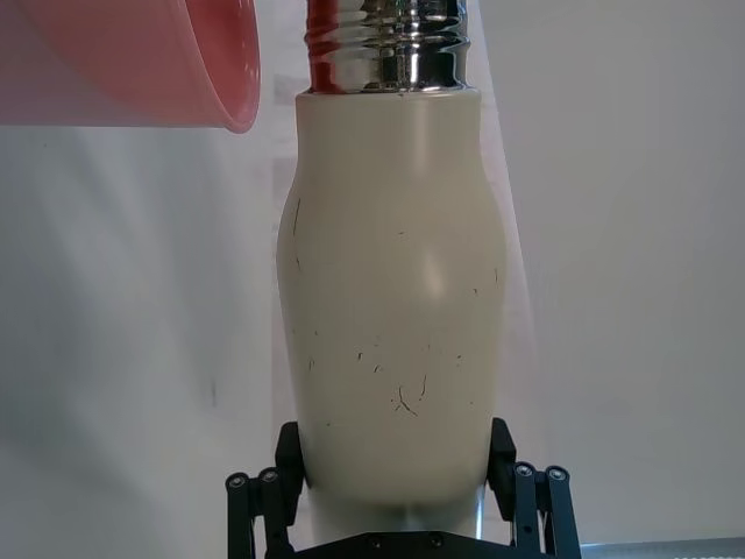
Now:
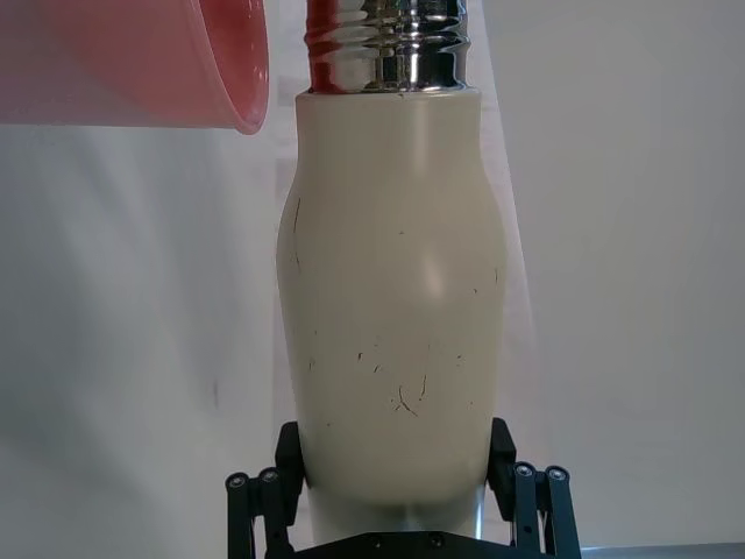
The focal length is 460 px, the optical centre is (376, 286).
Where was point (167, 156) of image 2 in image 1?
[162, 157]
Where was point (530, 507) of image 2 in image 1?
on the gripper
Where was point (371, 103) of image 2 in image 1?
moved
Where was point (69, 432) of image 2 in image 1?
[64, 434]
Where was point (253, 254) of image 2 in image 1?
[251, 255]
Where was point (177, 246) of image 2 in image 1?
[173, 247]
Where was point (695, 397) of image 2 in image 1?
[696, 395]
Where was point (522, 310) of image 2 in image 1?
[521, 309]
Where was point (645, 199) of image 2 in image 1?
[644, 197]
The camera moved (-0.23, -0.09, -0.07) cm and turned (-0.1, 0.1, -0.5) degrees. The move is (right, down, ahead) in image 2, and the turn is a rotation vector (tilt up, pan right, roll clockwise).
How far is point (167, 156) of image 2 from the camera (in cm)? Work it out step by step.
Match in image 1: (162, 157)
Lens distortion: small
Corrected for the turn = (162, 157) rotated by (0.1, -0.1, 0.5) degrees = (162, 154)
Shift in x = 162 - 167 = -5 px, too small to triangulate
Estimated depth: about 26.4 cm
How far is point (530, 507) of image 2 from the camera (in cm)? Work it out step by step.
Match in image 1: it moves with the camera, so can't triangulate
Estimated depth: about 13.7 cm
